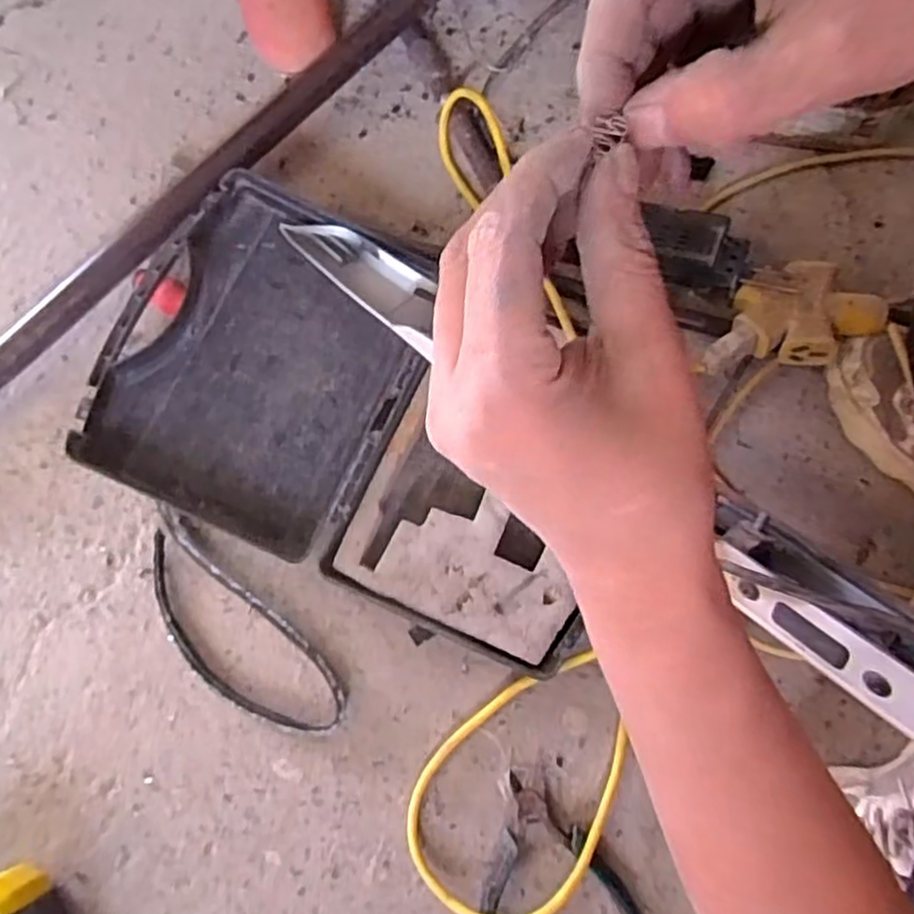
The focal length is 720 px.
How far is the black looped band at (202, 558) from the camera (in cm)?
60.8
